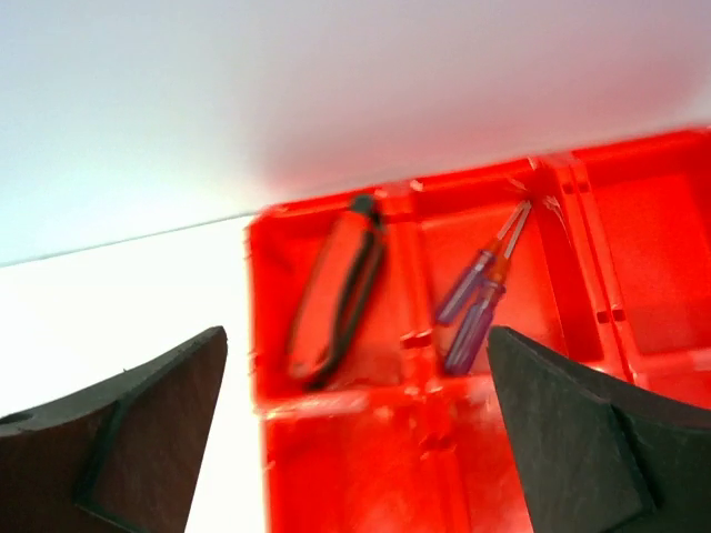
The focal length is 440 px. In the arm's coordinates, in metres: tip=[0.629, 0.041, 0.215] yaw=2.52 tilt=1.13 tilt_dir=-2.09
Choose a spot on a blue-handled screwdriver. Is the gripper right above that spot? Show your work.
Blue-handled screwdriver: at (468, 343)
Where the gripper would land: (406, 365)
Error right in the image: about 0.042 m
Error up in the image: about 0.019 m
Image right, in the arm's axes = (cos(yaw), sin(yaw)) = (cos(2.52), sin(2.52)) = (-0.813, 0.582)
Image up, in the arm's axes = (-sin(yaw), cos(yaw)) = (-0.582, -0.813)
Move = error right * image right + error up * image up = 0.042 * (-0.813, 0.582) + 0.019 * (-0.582, -0.813) = (-0.045, 0.009) m
Target = tip + move = (0.629, 0.041) + (-0.045, 0.009) = (0.584, 0.050) m
Length of the move = sqrt((-0.045)^2 + 0.009^2) = 0.046 m
Lined up (within 0.02 m)? 0.046 >= 0.02, so no
